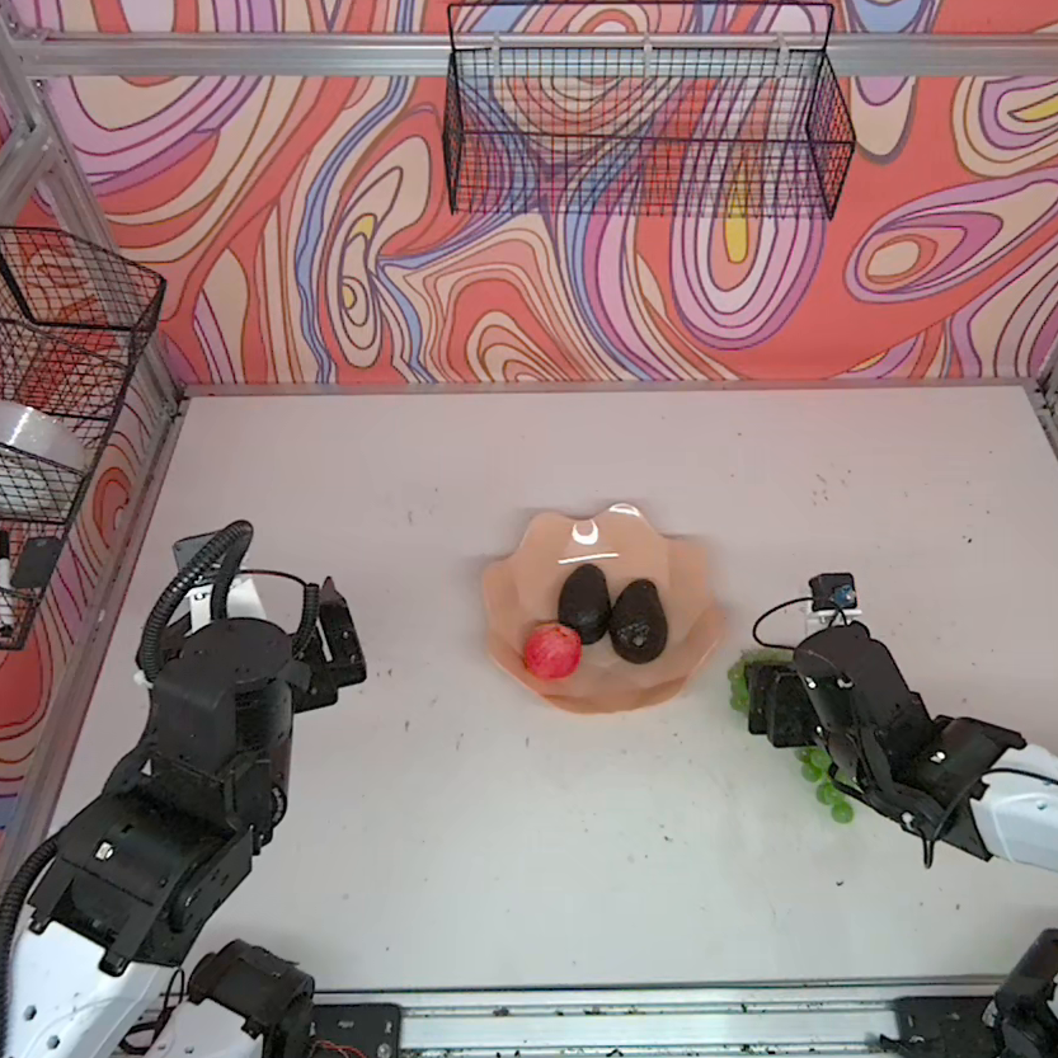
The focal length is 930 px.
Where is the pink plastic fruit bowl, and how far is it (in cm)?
(610, 609), 97.5 cm
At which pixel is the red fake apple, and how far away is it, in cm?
(551, 650), 91.7 cm
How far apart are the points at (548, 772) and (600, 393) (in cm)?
55.2
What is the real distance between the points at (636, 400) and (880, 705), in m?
0.685
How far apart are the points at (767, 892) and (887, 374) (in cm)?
72.8
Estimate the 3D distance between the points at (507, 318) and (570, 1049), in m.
0.812
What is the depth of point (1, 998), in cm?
44.1
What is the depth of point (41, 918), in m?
0.458
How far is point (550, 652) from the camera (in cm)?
91.6
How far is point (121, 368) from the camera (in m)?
0.801
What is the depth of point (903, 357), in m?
1.262
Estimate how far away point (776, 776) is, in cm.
90.3
